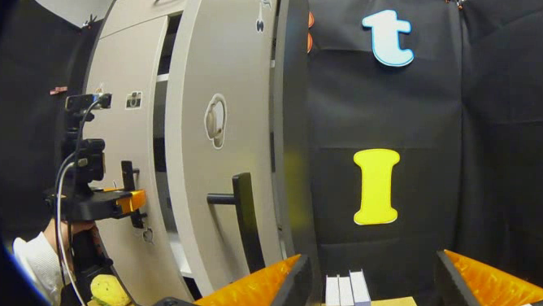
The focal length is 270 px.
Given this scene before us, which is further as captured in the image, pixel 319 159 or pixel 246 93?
pixel 319 159

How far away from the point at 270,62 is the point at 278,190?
17.6 centimetres

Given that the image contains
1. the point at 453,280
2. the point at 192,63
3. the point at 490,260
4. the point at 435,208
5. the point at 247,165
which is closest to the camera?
the point at 453,280

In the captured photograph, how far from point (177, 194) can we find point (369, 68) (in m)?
0.70

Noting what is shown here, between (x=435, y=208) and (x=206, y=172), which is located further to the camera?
(x=435, y=208)

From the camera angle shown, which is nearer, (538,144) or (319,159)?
(538,144)

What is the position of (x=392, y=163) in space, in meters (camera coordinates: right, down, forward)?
(0.338, 0.036, 0.680)

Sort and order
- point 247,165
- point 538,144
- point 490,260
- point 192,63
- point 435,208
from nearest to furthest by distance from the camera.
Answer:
1. point 192,63
2. point 247,165
3. point 538,144
4. point 490,260
5. point 435,208

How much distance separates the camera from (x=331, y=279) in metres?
0.44

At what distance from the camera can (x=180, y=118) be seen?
0.453 feet

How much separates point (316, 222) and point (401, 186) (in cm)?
27.6

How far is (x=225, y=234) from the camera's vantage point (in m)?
0.18

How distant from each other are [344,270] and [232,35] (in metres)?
0.77

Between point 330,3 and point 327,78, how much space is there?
0.29 metres

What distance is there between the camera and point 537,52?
299mm

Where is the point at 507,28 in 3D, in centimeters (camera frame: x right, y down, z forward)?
(57.2, -38.1, 39.0)

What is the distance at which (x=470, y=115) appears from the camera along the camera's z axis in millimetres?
616

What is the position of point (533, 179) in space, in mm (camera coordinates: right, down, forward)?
(551, 81, 349)

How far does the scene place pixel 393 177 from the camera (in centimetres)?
68.1

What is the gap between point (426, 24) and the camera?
0.65 m

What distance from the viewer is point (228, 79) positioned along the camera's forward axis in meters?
0.20

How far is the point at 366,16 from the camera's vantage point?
67.2cm

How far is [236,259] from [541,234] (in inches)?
23.73
